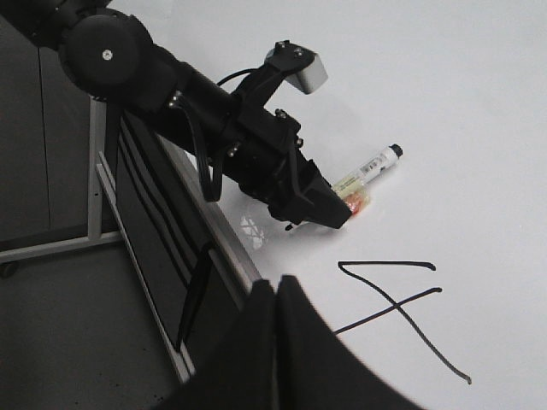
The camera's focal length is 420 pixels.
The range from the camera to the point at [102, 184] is 104.7 cm.
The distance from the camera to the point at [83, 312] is 122.4 cm.
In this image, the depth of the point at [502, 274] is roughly 32.7 cm.
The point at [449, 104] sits 40.6 cm from the camera.
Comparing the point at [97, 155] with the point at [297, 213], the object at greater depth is the point at [97, 155].
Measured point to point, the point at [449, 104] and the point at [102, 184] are 88.0 cm apart.
